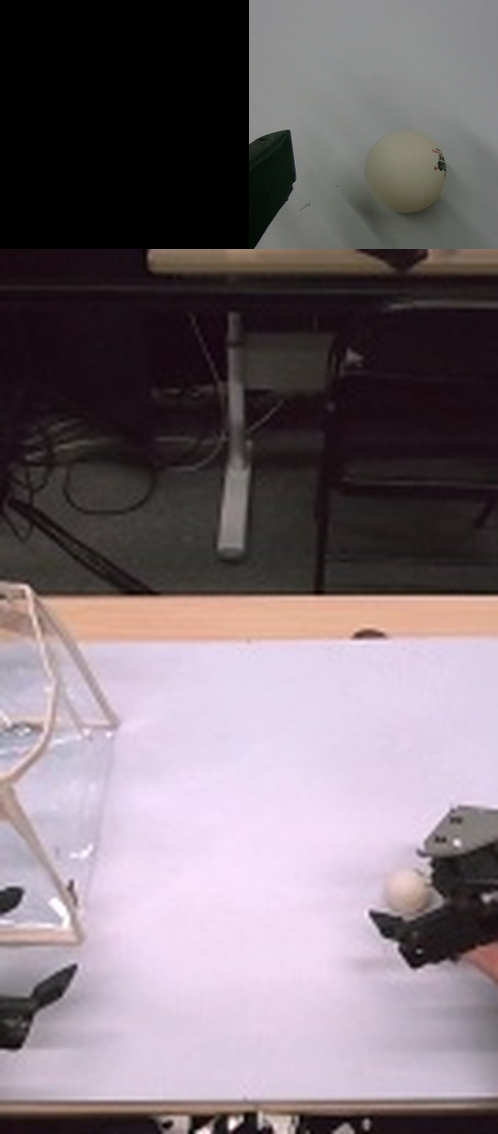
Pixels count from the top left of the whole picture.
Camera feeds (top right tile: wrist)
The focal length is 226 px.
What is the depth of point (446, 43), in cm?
17.9
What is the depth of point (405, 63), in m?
0.167
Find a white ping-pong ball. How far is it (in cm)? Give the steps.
Pixel: (407, 171)
Opposite edges: (370, 151), (441, 191)
Size in pixels = √((441 - 370)² + (191 - 151)²) = 81 px
Actual size ≈ 3.6 cm
Distance = focal length · actual size / size in pixels = 226 · 3.6 / 81 = 10.0 cm
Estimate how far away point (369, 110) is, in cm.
14.7
